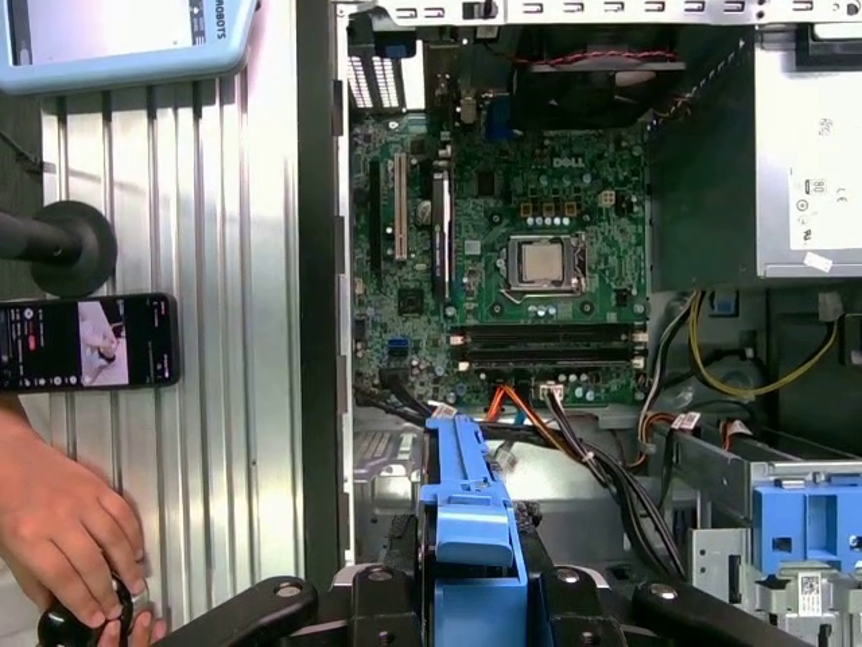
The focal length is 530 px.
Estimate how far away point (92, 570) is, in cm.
41.1
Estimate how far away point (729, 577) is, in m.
0.299
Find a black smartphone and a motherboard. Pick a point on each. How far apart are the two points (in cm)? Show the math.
Black smartphone: at (103, 343), depth: about 44.9 cm
Motherboard: at (501, 245), depth: about 44.2 cm
Difference across the image: about 34.7 cm
Depth difference = 44.9 - 44.2 = 0.7 cm
Straight-line distance = sqrt(difference across the image^2 + depth difference^2) = sqrt(34.7^2 + 0.7^2) = 34.7 cm
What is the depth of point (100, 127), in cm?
46.1
